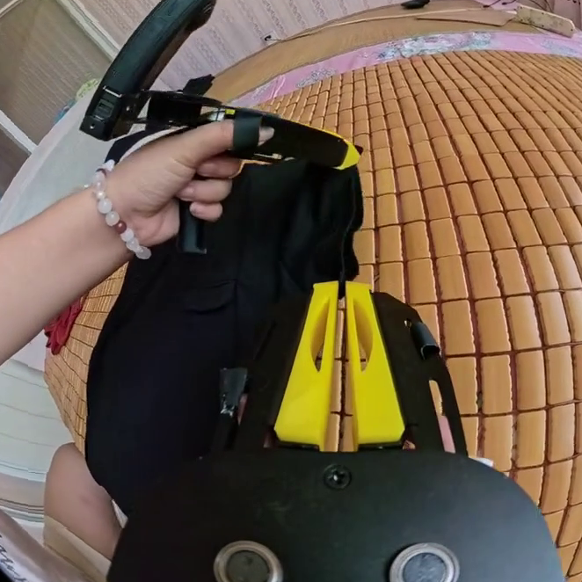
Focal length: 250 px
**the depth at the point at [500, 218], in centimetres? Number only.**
15.3

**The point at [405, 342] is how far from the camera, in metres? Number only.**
0.077

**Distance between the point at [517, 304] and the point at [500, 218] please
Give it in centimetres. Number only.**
8.0

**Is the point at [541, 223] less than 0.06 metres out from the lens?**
No.

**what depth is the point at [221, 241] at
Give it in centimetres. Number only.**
31.8

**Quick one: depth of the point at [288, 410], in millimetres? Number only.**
65

